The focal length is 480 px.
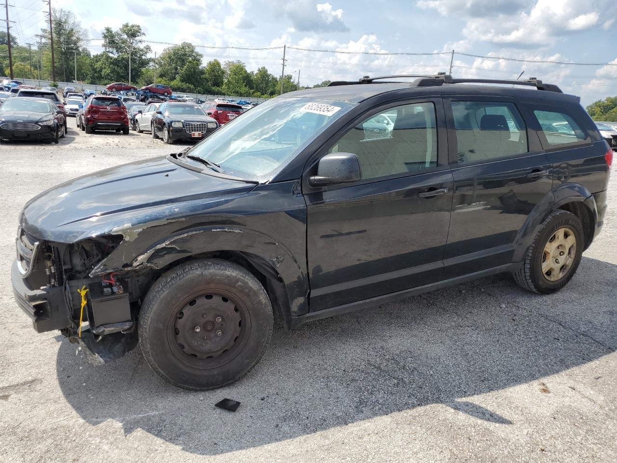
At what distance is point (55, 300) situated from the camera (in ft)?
8.68

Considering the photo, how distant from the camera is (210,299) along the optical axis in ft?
9.37

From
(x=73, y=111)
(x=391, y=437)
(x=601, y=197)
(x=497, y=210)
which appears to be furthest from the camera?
(x=73, y=111)

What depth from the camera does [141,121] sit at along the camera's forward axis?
22953 mm

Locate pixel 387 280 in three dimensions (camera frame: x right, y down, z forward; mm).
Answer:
(572, 355, 3455)

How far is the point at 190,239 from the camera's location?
107 inches

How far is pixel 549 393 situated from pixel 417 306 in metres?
1.41

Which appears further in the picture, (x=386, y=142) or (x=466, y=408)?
(x=386, y=142)

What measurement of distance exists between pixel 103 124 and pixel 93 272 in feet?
62.8

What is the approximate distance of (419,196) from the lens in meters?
3.42

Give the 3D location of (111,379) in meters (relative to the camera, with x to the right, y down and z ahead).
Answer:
(-1.28, 0.96, 3.09)

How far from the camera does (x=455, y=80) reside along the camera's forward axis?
4066mm

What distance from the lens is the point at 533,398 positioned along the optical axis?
300 centimetres

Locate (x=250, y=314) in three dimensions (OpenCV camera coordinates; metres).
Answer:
(-0.36, 0.51, 2.96)

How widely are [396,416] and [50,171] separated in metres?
10.3

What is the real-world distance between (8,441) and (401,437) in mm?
2089

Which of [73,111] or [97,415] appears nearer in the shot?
[97,415]

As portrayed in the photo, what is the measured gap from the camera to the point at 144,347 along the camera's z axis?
9.05 feet

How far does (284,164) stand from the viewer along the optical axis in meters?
3.08

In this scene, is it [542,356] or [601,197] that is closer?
[542,356]

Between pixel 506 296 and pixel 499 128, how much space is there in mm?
1635

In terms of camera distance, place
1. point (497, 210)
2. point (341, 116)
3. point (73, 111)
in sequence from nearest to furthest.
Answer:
point (341, 116)
point (497, 210)
point (73, 111)

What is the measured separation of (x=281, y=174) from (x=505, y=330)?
7.56ft
